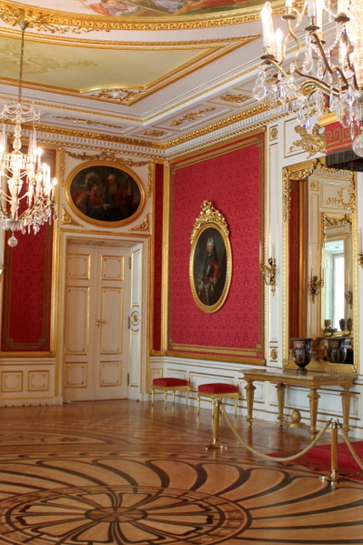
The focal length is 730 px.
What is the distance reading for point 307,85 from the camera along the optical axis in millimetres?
5207

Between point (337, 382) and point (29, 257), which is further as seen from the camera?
point (29, 257)

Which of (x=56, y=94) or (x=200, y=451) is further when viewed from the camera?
(x=56, y=94)

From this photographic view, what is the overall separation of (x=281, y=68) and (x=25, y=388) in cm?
803

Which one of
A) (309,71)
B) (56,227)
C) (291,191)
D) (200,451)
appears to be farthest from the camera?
(56,227)

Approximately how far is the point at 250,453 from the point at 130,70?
5.08 m

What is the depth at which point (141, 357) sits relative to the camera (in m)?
12.5

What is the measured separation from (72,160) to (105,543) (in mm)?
8389

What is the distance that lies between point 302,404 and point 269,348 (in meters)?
0.94

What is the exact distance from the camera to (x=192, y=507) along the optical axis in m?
5.31

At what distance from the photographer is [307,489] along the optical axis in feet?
19.2

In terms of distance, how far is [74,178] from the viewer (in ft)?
39.2

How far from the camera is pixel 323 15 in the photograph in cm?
742

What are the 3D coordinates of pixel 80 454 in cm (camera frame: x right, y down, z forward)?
(-99, 177, 726)

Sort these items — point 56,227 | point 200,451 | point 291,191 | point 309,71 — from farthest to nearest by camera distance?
point 56,227
point 291,191
point 200,451
point 309,71

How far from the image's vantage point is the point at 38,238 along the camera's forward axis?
11605mm

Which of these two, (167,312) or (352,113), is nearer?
(352,113)

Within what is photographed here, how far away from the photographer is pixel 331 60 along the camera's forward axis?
5.22m

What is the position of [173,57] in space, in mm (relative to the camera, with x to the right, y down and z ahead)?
(-102, -2675, 8895)

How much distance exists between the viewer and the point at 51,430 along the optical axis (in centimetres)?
879

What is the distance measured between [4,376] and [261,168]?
5.01m

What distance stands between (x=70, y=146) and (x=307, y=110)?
7.59 meters

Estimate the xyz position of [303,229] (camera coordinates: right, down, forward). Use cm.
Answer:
(167, -59, 995)
